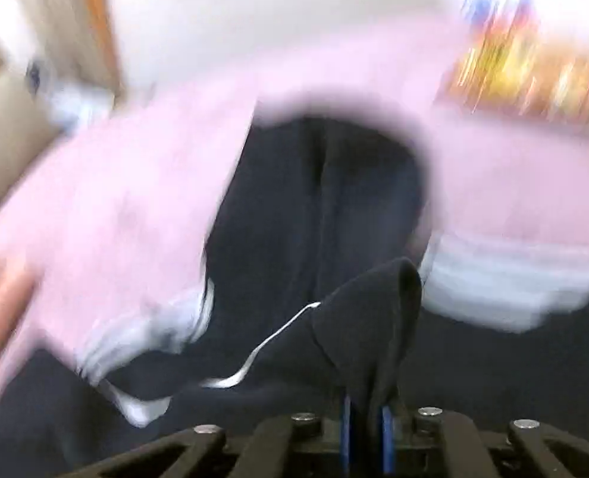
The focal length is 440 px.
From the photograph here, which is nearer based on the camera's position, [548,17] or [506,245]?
[506,245]

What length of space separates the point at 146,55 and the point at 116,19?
230mm

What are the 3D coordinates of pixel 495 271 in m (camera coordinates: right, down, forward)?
(0.161, 0.024, 0.328)

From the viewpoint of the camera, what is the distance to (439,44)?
80.8 cm

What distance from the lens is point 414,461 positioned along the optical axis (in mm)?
82

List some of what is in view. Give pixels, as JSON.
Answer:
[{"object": "hoodie", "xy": [377, 324]}]

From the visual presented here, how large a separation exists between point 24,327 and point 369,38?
90.9cm

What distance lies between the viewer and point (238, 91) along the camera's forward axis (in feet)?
2.98

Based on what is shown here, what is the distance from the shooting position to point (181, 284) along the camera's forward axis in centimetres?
46.1

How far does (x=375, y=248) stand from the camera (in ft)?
1.19

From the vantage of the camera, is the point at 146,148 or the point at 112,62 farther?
the point at 112,62

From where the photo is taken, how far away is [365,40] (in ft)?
3.15

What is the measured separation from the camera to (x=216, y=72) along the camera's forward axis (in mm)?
1115

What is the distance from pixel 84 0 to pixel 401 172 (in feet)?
5.85

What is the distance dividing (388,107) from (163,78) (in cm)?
148.9

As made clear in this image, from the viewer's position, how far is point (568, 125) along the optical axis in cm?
46.9

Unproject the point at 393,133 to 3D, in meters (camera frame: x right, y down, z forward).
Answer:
(0.104, -0.116, 0.462)

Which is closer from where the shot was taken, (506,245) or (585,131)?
(506,245)
